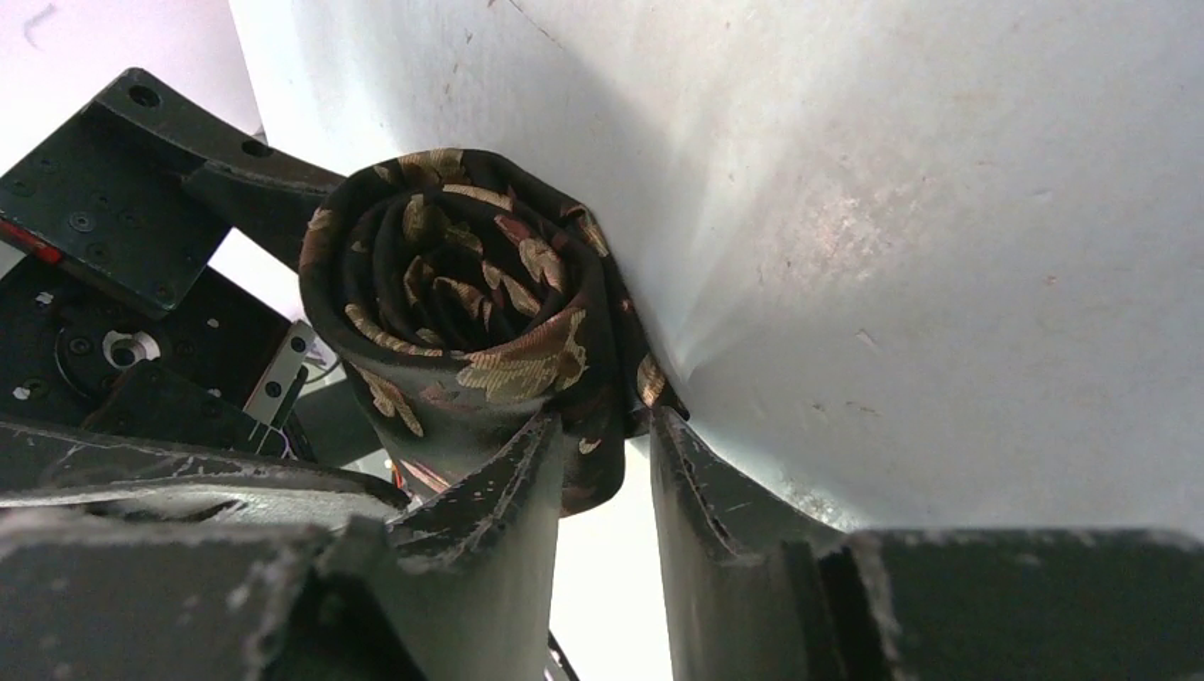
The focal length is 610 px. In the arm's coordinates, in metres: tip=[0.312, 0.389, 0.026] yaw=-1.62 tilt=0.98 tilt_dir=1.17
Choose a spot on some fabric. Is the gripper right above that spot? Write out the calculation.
Fabric: at (470, 308)
Where the gripper would land: (604, 414)
Gap right in the picture ≈ -0.031 m
Gap up in the picture ≈ 0.020 m
Picture right, in the arm's axes = (cos(yaw), sin(yaw)) = (cos(-1.62), sin(-1.62)) = (-0.049, -0.999)
Picture up, in the arm's axes = (-sin(yaw), cos(yaw)) = (0.999, -0.049)
Move = gap right × picture right + gap up × picture up = -0.031 × (-0.049, -0.999) + 0.020 × (0.999, -0.049) = (0.021, 0.030) m
New position = tip + move = (0.312, 0.389) + (0.021, 0.030) = (0.333, 0.419) m
Distance to move = √(0.021² + 0.030²) = 0.037 m
Lined up (within 0.02 m)? 0.037 ≥ 0.02, so no
